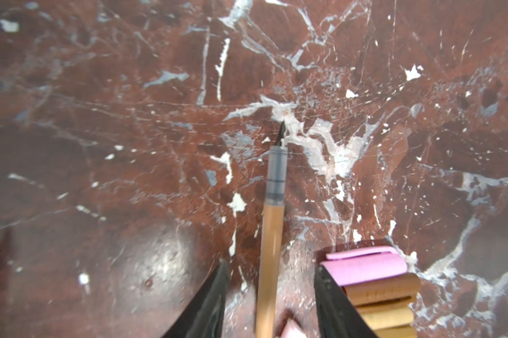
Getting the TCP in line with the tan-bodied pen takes 0.1 in to the right and 0.9 in up.
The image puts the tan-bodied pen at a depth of 4.2 in.
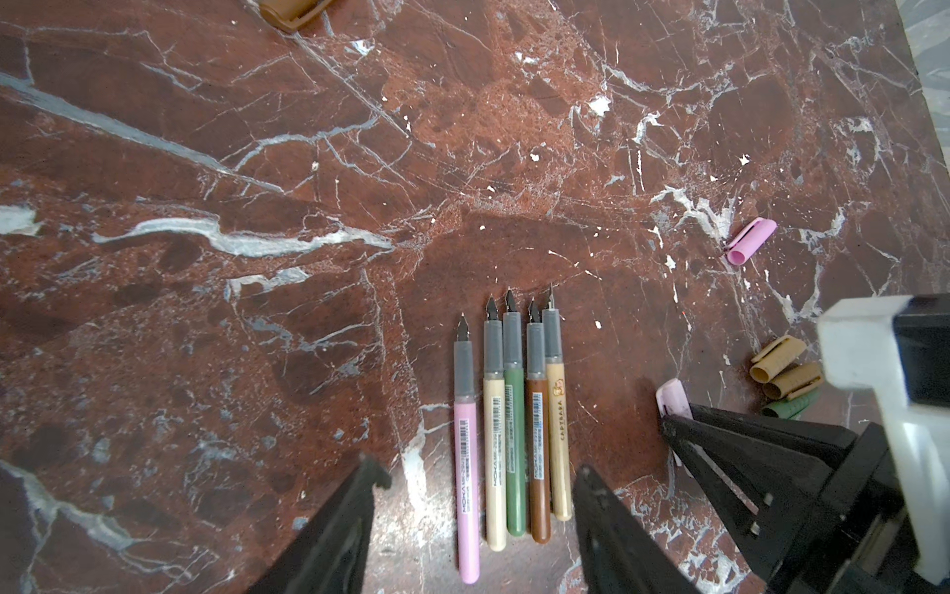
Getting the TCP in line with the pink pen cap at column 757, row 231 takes 9.4 in to the right and 0.3 in up.
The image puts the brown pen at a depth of 7.4 in.
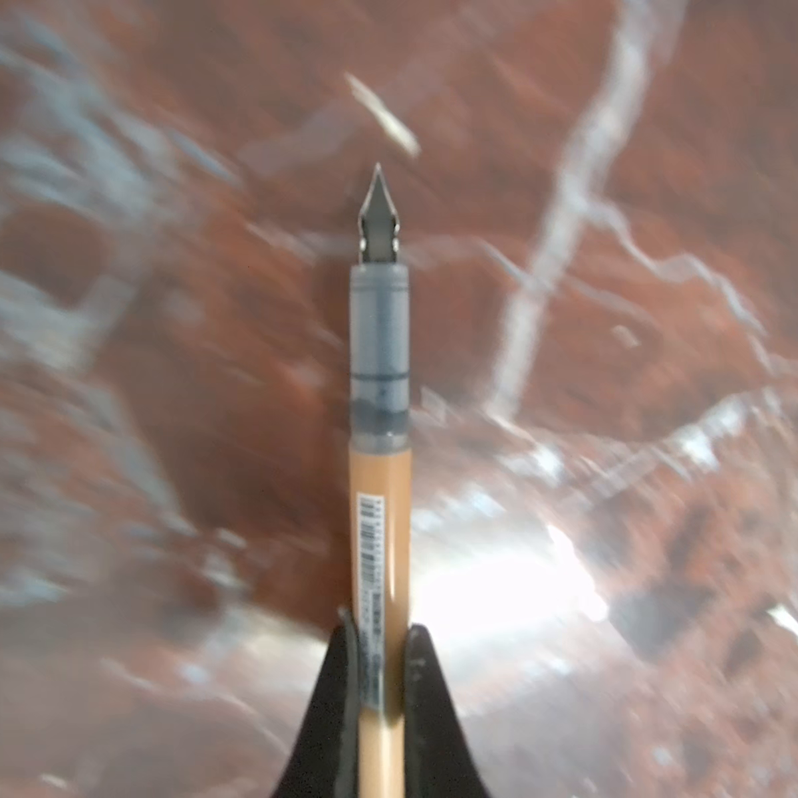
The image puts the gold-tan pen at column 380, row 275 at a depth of 3.0 in.
